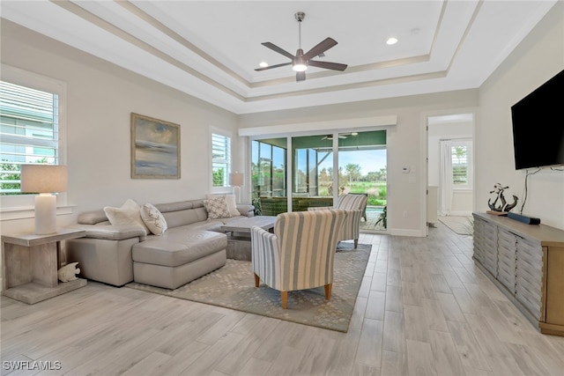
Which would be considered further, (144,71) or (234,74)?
(234,74)

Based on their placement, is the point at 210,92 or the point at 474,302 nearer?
the point at 474,302

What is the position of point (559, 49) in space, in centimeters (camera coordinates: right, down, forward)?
(261, -130, 253)

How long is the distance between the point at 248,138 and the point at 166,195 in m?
2.92

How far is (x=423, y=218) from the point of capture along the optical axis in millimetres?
5383

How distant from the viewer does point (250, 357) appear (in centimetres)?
175

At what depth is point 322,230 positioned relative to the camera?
2.39 m

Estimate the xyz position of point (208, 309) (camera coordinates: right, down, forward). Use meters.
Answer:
(-0.66, 1.09, 2.42)

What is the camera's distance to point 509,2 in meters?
2.67

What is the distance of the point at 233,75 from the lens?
496cm

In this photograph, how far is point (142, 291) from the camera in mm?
2828

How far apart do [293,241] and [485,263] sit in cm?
261

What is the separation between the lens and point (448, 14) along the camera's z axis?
3.05 meters

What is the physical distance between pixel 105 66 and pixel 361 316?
172 inches

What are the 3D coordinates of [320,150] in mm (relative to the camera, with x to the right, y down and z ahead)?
(908, -897, 6367)

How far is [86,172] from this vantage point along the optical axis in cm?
346

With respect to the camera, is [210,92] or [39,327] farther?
[210,92]

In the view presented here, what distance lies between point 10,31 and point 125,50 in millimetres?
1099

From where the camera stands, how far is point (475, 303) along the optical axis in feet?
8.21

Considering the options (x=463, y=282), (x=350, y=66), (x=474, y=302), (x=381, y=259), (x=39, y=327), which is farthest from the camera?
(x=350, y=66)

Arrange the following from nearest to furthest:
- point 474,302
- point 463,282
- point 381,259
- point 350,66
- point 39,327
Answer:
point 39,327 → point 474,302 → point 463,282 → point 381,259 → point 350,66

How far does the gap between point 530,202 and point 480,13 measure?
7.09ft

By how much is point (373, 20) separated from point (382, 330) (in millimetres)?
3512
